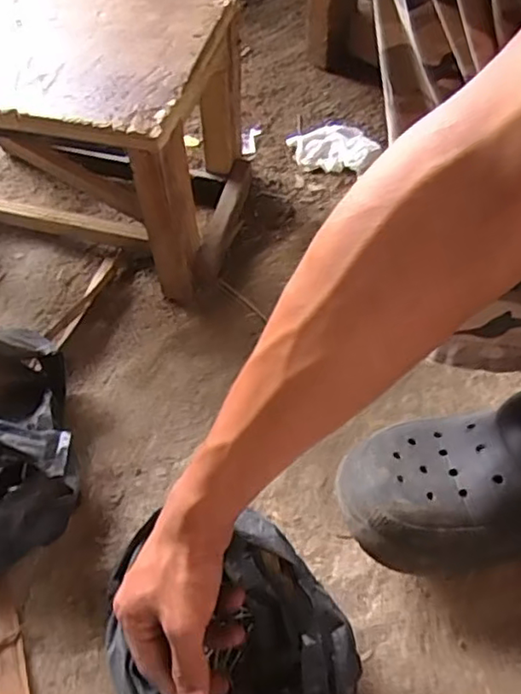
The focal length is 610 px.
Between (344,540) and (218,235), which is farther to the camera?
(218,235)

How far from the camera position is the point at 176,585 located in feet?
1.218

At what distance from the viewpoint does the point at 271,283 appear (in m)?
0.640

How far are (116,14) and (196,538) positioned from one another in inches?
19.00

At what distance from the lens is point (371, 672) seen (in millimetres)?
465

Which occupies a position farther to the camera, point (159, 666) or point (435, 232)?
point (159, 666)

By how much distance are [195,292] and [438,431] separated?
285mm

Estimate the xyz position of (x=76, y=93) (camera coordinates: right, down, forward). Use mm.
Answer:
(-156, -214, 507)

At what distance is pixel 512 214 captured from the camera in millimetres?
251

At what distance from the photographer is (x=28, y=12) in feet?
1.894

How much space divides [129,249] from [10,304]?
0.481ft

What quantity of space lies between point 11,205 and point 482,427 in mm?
573

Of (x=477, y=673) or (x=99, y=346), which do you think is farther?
(x=99, y=346)

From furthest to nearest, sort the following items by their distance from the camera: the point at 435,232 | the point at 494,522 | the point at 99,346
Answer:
the point at 99,346, the point at 494,522, the point at 435,232

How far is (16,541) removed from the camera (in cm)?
46.5

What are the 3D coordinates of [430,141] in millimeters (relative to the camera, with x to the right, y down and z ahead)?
(70, -86, 261)

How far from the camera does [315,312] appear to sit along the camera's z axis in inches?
11.56

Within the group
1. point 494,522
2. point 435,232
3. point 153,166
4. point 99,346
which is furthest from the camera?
point 99,346

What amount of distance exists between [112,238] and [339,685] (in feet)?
1.630

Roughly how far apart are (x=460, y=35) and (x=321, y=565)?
0.391 m

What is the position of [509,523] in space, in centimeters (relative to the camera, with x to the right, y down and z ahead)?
(17.8, 12.7, 45.3)

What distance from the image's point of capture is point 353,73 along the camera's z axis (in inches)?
33.16

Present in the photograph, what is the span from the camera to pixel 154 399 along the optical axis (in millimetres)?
583
